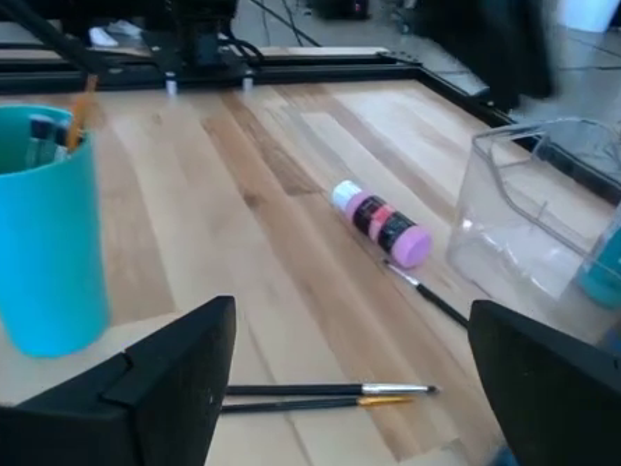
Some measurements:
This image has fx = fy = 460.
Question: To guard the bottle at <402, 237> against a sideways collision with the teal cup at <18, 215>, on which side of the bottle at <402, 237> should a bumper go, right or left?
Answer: left

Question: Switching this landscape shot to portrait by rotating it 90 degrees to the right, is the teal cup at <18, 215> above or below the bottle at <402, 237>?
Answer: above

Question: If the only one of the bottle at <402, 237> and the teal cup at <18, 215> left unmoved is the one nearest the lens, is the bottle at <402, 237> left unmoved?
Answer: no

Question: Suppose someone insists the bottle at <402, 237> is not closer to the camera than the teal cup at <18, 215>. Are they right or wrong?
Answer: right

